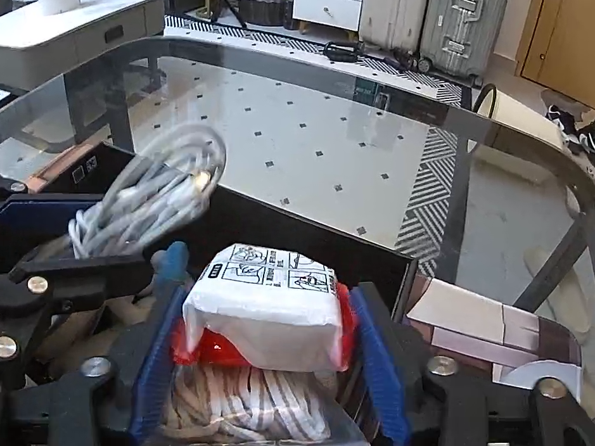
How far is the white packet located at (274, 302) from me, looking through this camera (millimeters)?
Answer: Roughly 107 mm.
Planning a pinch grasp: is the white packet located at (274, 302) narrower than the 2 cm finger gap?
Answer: no
